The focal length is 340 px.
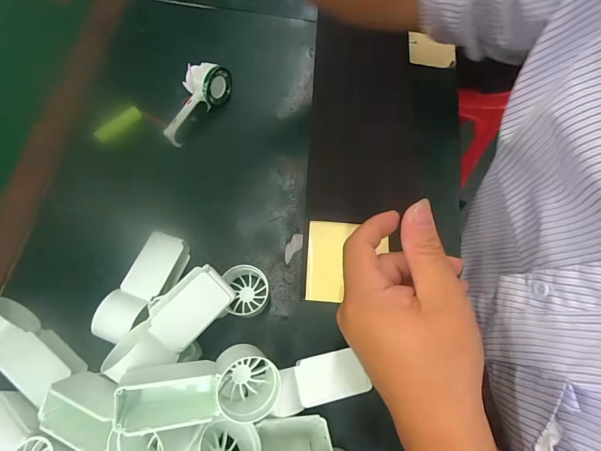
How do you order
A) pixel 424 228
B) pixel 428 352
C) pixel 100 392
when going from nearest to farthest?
pixel 428 352 → pixel 424 228 → pixel 100 392

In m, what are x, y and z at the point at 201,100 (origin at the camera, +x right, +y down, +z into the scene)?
(-0.098, -0.125, 0.337)

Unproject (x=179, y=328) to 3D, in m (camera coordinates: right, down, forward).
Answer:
(-0.082, 0.070, 0.229)

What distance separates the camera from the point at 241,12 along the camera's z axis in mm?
412

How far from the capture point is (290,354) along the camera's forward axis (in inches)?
11.15

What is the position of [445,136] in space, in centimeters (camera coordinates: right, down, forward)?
(15.6, -9.6, 36.5)

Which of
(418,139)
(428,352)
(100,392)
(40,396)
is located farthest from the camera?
(418,139)

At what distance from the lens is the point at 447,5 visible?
0.881 feet

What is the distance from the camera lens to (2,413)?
231 mm

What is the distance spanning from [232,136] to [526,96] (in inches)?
10.23

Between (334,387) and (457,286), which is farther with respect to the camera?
(334,387)

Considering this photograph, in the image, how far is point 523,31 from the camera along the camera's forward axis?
248 millimetres

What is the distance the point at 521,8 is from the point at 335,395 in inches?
12.15

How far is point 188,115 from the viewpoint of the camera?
332 millimetres

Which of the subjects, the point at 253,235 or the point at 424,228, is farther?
the point at 253,235

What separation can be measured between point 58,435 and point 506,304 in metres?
0.31

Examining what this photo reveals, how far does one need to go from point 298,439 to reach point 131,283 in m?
0.18

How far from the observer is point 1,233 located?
308 millimetres

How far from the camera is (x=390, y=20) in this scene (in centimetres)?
30.0

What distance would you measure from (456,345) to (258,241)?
19.1cm

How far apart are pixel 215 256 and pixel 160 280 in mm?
54

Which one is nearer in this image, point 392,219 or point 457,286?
point 457,286

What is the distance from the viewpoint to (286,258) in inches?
12.36
